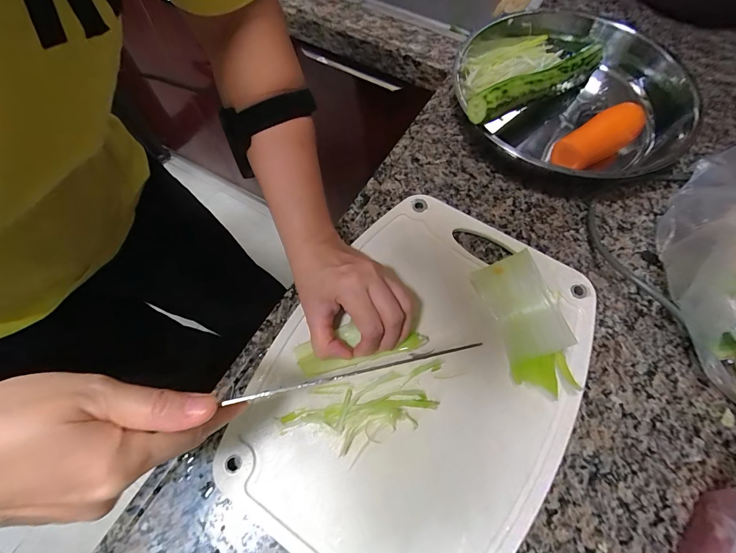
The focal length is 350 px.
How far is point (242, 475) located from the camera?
284mm

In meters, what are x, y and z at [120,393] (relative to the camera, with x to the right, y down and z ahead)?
(-0.128, 0.060, 0.180)

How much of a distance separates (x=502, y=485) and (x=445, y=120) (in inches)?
16.24

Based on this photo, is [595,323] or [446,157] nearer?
[595,323]

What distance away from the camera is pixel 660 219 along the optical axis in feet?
1.251

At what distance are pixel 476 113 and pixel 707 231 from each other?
239 millimetres

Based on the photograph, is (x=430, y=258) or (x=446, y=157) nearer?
(x=430, y=258)

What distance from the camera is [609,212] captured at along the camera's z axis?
0.398 meters

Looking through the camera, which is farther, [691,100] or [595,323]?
[691,100]

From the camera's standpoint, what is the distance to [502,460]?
11.13 inches

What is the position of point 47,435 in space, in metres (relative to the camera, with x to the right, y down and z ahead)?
(-0.147, 0.073, 0.160)

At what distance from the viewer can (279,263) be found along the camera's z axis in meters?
1.444

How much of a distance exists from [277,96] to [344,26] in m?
0.314

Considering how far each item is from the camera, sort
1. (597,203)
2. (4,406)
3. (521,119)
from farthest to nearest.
(521,119) > (597,203) > (4,406)

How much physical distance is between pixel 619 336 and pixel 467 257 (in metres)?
0.163

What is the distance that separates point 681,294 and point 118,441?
1.453ft

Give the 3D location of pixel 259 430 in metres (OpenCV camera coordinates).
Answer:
(-0.093, 0.131, 0.297)

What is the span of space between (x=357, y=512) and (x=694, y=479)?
27.9cm

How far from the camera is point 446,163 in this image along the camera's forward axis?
42.7cm

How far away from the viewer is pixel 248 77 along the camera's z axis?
0.296 meters

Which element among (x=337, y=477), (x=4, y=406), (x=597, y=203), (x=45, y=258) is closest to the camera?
(x=4, y=406)

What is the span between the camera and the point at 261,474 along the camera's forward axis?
0.935ft

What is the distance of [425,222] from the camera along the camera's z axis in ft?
1.272
